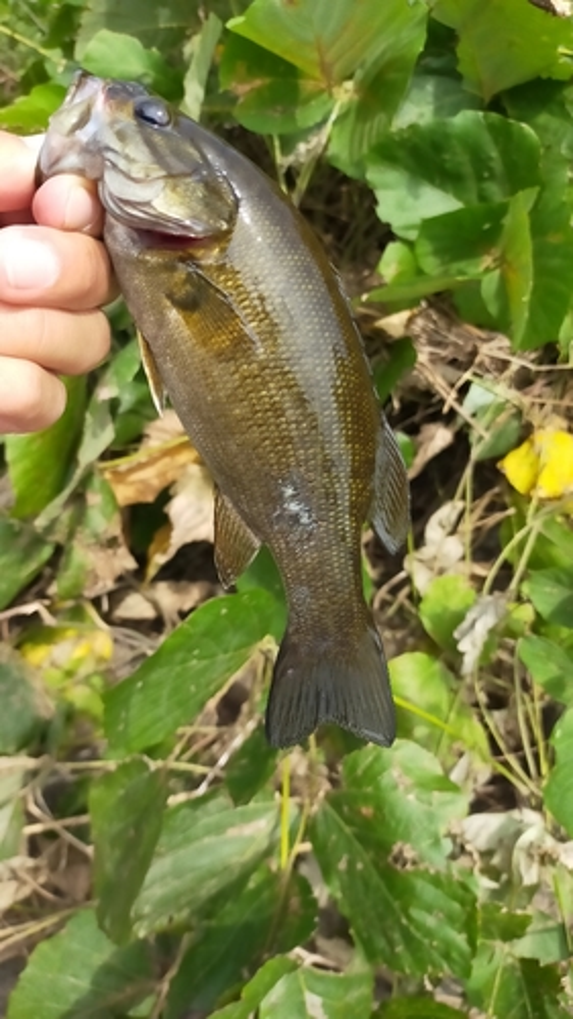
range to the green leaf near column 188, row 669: 18.9in.
